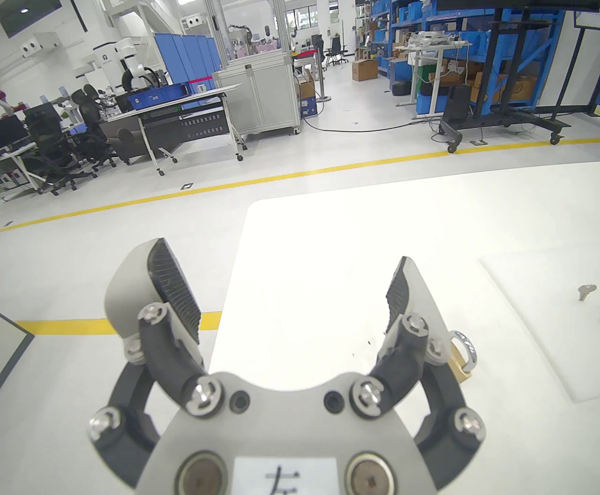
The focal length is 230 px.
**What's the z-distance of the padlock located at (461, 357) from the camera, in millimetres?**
Around 222 millimetres.

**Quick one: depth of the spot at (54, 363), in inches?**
I'd estimate 41.9 inches.

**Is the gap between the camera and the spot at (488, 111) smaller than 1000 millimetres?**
No.

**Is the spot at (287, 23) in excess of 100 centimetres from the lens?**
Yes.

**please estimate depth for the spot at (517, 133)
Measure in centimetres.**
I'd estimate 195.2 centimetres.

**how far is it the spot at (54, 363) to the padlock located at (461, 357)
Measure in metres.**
Looks like 1.724 metres.

